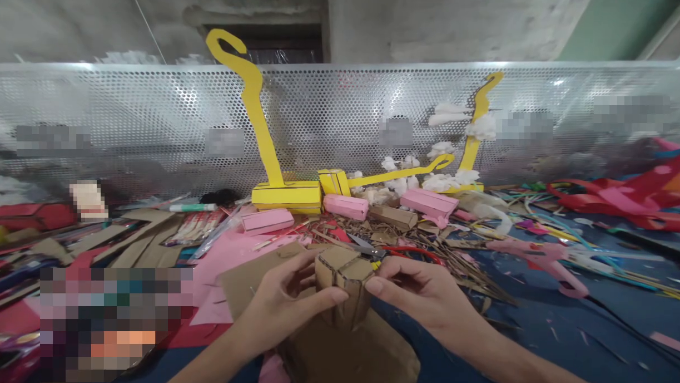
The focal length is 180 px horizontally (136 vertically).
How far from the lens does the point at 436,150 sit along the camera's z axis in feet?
1.871

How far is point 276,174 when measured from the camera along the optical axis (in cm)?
47.8

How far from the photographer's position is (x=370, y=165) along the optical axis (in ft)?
1.911

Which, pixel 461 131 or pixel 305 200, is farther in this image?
pixel 461 131

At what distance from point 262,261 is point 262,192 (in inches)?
9.13

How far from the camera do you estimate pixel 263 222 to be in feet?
1.421

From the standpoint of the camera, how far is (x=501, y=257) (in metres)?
0.361

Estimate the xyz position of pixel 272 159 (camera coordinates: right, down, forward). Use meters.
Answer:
(-0.178, -0.110, 0.458)

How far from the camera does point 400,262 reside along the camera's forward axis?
0.193 metres

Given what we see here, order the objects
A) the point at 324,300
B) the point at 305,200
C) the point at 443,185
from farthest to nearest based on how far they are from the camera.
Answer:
the point at 443,185 > the point at 305,200 > the point at 324,300

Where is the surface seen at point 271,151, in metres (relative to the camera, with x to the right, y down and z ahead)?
(-0.177, -0.136, 0.445)

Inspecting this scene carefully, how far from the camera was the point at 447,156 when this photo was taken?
1.852ft

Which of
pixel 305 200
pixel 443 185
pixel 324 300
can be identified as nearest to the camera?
pixel 324 300

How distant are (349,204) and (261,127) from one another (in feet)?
1.073

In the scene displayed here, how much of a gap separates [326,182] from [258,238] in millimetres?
263

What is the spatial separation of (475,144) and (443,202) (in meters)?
0.275

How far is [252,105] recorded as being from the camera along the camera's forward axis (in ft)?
1.280

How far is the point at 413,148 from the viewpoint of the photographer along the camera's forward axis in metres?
0.578

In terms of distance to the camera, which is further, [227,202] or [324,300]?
[227,202]

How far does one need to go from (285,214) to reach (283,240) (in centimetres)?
8.7

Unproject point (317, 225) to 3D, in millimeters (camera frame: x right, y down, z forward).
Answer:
(-61, 120, 466)

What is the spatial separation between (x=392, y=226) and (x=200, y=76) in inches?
51.98

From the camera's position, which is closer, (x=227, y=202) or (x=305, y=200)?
(x=305, y=200)
